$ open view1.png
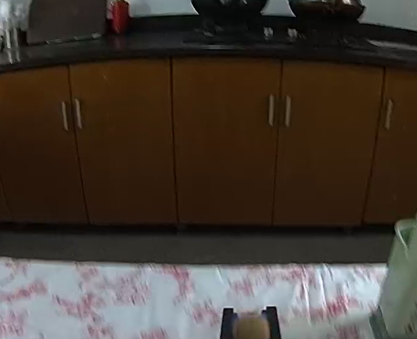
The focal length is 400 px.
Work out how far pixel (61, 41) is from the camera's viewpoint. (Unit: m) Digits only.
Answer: 1.79
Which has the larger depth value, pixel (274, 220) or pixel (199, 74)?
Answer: pixel (274, 220)
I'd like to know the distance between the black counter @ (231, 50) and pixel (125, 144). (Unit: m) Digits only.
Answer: 0.52
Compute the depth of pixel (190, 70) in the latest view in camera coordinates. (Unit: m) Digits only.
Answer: 1.37
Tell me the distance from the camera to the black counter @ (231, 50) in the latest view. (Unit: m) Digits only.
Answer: 1.34
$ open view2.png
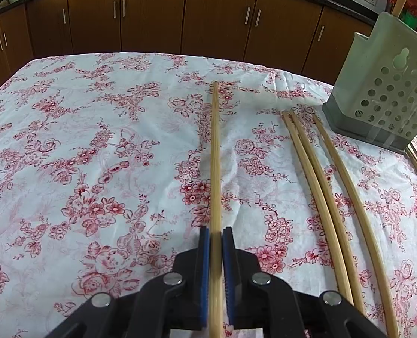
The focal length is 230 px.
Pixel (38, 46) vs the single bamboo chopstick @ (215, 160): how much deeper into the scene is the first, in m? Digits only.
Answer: 0.99
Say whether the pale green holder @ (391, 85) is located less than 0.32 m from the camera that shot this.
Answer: Yes.
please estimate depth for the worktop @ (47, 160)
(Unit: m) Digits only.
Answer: 0.15
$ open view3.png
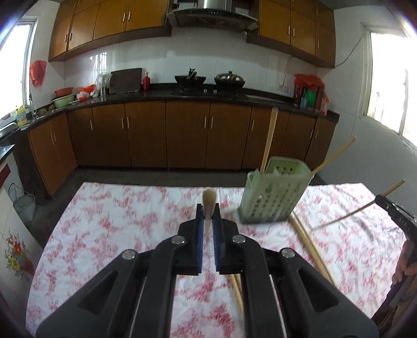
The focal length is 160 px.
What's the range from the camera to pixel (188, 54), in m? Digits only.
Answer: 1.49
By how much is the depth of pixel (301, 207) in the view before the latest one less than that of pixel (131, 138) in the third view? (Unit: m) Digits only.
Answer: 1.24
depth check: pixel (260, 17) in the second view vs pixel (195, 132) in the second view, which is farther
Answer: pixel (260, 17) in the second view
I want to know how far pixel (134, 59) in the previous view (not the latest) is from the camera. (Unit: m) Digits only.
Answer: 0.28
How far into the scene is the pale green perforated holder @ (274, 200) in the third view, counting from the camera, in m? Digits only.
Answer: 0.31
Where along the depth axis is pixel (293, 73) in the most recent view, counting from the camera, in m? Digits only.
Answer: 1.64
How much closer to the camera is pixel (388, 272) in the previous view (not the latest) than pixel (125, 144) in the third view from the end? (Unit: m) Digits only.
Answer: 1.37
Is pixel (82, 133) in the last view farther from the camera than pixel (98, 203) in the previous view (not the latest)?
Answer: Yes.
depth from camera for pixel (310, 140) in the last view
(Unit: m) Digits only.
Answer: 1.55
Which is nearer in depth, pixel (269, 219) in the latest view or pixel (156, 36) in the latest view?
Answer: pixel (269, 219) in the latest view
